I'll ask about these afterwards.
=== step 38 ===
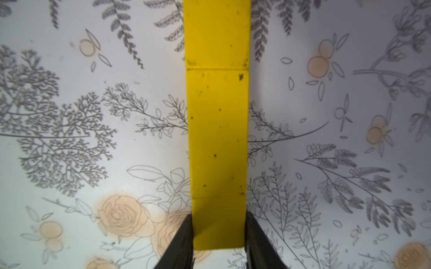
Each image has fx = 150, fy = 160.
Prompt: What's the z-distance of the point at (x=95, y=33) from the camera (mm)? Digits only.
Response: 79

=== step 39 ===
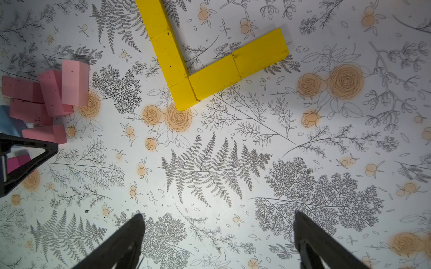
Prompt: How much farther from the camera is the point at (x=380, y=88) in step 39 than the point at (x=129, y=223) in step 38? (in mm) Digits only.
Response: 82

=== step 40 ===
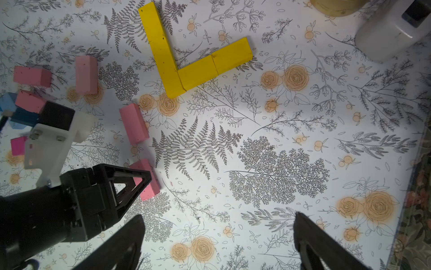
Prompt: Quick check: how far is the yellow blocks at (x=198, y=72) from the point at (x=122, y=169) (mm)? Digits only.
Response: 173

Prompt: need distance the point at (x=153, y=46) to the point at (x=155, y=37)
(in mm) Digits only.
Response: 14

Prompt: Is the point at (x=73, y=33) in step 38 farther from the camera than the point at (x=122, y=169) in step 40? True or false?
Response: false

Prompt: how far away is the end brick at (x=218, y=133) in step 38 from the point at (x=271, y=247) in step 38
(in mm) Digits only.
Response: 53

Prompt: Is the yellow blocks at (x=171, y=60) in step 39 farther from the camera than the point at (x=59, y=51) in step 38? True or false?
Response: true

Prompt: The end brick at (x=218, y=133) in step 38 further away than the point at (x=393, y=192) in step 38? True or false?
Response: false

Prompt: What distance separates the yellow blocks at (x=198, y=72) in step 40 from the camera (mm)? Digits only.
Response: 248

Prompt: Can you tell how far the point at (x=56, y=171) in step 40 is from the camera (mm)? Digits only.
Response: 157

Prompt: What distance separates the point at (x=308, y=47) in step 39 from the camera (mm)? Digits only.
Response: 187

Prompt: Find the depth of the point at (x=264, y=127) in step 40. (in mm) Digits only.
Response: 249

